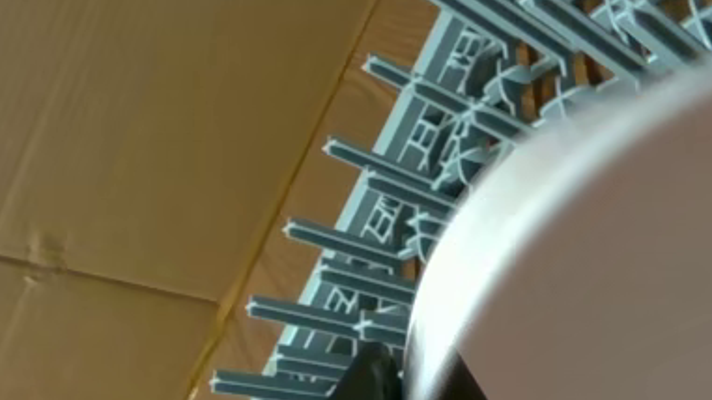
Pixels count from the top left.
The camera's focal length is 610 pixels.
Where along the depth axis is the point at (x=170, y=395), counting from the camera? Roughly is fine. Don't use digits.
Sixty-four centimetres.
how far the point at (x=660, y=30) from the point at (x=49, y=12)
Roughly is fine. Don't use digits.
Forty-four centimetres.
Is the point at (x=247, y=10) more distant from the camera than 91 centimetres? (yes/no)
No.
